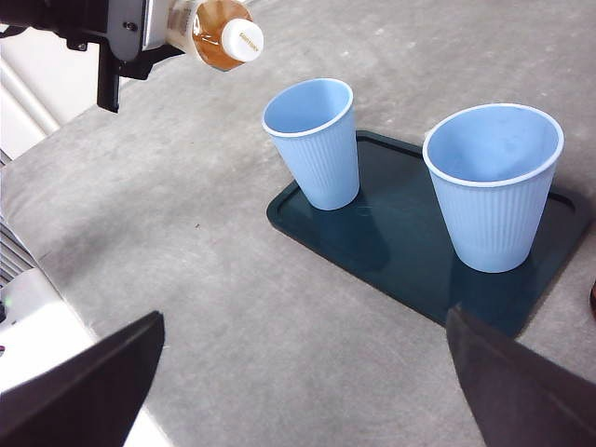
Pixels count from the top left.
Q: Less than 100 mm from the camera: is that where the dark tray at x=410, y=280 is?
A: no
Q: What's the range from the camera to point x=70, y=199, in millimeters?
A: ~599 mm
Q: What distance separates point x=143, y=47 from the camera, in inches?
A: ~12.6 in
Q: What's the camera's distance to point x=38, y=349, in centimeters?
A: ~42.0 cm
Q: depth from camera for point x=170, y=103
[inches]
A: ~27.9 in
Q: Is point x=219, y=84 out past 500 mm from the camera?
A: yes
